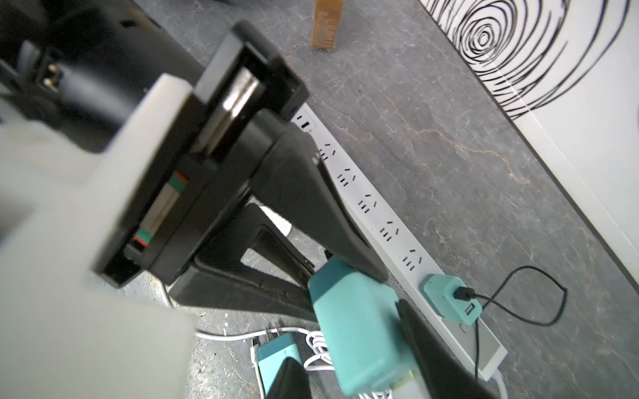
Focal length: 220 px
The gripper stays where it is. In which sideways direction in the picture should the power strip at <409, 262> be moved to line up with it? left
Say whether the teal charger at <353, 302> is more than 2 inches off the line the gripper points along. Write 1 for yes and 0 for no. 0
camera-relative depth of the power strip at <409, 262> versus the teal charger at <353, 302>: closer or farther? farther
